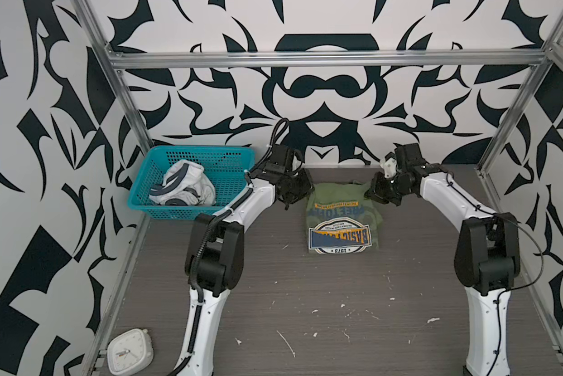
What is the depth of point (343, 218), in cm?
102.1
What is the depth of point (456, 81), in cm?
103.3
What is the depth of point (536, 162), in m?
1.008
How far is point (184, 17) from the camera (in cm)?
88.6
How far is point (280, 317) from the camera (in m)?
0.892
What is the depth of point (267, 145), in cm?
120.7
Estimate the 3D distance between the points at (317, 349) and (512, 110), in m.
0.933
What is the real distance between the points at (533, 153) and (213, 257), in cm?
96.0
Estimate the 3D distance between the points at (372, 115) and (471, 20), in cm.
36.6
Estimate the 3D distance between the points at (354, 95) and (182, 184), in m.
0.585
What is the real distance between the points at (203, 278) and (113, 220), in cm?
54.8
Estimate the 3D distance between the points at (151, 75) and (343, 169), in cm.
69.3
